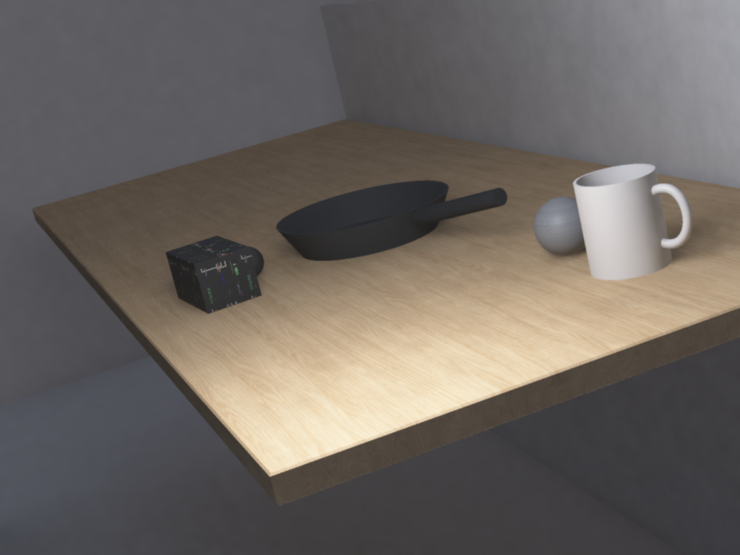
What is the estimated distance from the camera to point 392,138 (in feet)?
8.551

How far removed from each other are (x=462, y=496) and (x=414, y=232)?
878mm

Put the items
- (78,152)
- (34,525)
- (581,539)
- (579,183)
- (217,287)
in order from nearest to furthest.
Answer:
(579,183)
(217,287)
(581,539)
(34,525)
(78,152)

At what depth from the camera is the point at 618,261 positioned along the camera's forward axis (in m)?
1.384

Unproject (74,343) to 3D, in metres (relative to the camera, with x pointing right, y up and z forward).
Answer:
(-0.831, -0.186, 3.800)

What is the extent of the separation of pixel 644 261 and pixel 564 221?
0.132 metres

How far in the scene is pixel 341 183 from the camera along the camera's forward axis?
2.269 metres

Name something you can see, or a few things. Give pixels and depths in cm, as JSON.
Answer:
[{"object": "pan", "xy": [375, 210], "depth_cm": 192.6}, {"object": "ball", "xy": [559, 227], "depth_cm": 148.5}]

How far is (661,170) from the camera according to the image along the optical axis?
1807mm

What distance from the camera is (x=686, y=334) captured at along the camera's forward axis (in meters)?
1.215

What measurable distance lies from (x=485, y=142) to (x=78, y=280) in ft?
5.842

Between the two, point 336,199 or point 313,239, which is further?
point 336,199

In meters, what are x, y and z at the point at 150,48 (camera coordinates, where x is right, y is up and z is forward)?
(-0.609, 0.635, 3.749)

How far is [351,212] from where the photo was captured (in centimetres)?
192.8

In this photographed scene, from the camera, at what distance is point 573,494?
7.835ft

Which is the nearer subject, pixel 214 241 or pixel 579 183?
pixel 579 183

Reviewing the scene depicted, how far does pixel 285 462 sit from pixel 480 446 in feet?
5.290

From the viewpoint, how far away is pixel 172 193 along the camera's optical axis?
8.477 feet
